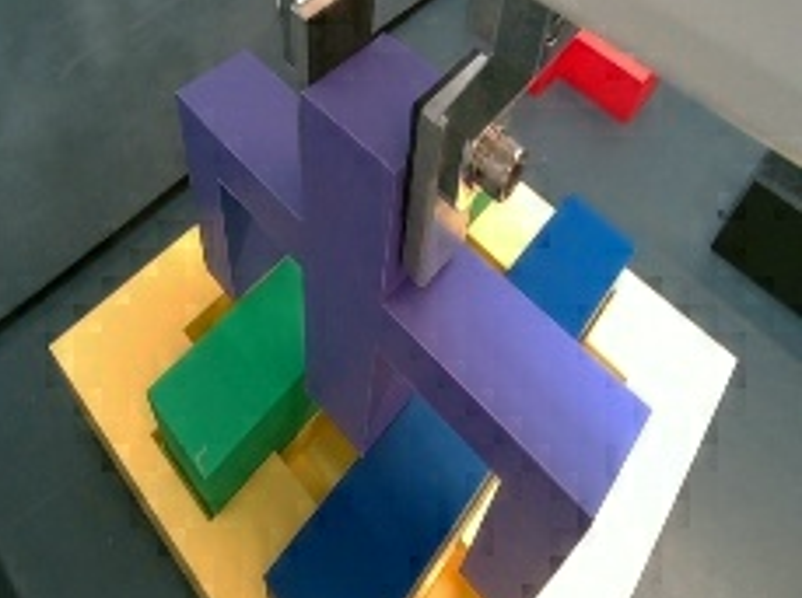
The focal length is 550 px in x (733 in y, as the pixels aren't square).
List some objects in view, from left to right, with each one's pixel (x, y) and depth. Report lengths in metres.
- green block: [236, 396]; 0.208 m
- green block: [481, 201]; 0.289 m
- blue block: [572, 264]; 0.247 m
- red block: [618, 82]; 0.417 m

